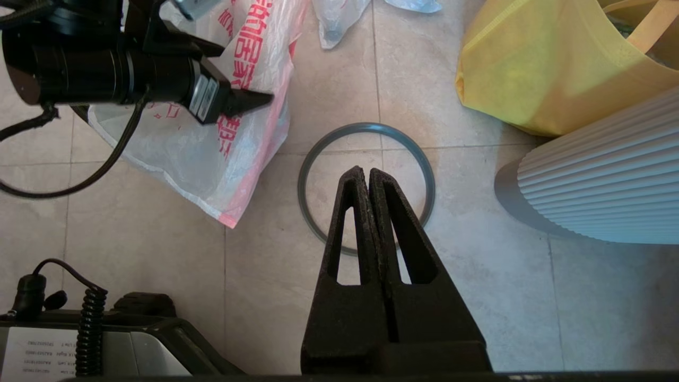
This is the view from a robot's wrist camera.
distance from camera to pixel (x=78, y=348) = 35.4 cm
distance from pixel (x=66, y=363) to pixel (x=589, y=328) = 79.4 cm
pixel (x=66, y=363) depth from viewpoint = 37.3 cm
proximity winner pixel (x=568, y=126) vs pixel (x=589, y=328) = pixel (x=568, y=126)
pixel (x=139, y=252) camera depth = 63.2 cm
